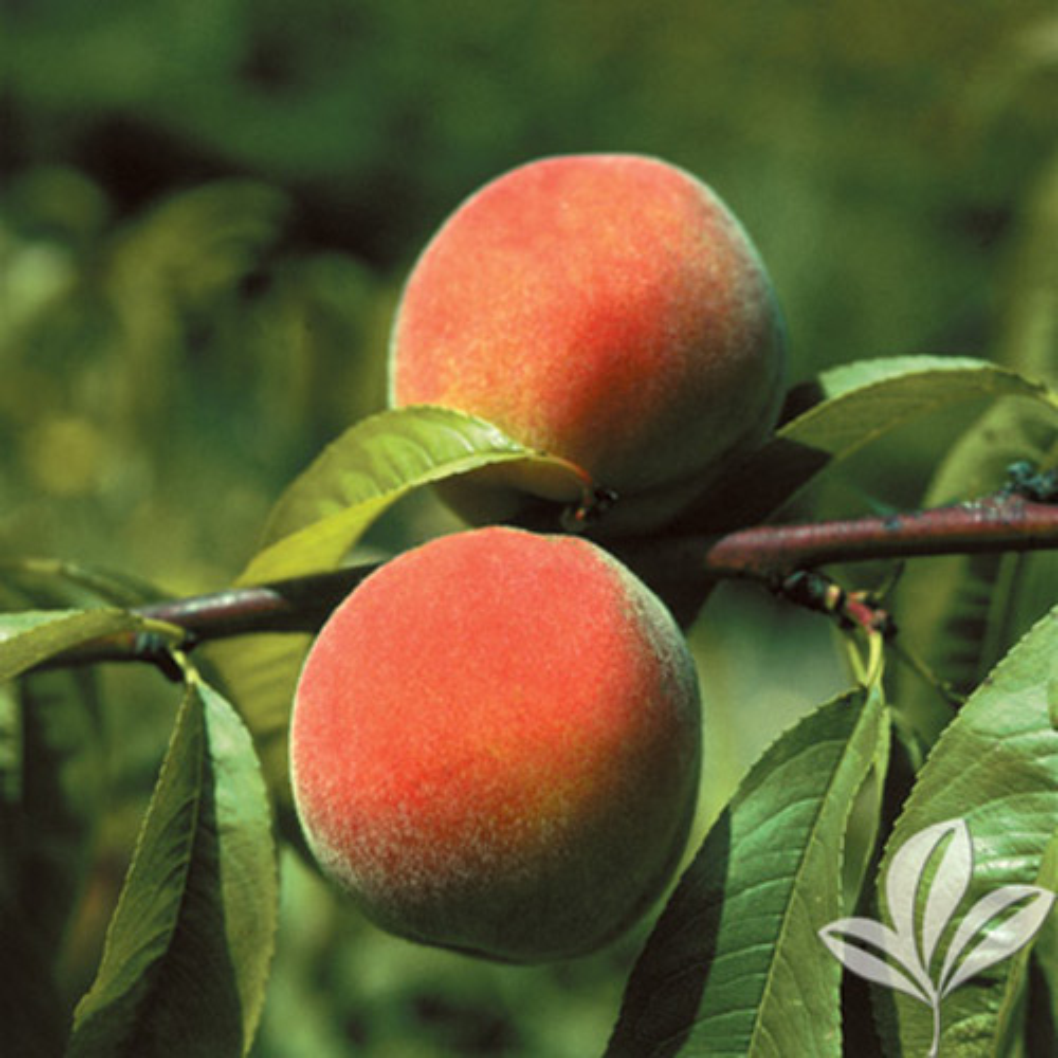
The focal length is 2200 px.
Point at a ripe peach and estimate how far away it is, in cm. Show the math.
Location: (500, 743)
Endpoints: (491, 527), (508, 959)
Span in pixels = √((508 − 491)² + (959 − 527)²) = 432 px
Physical span ≈ 7.2 cm
Distance = focal length × physical span ÷ span in pixels = 2200 × 7.2 ÷ 432 = 36.7 cm
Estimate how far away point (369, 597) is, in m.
0.381
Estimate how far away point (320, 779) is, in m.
0.374
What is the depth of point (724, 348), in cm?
41.2
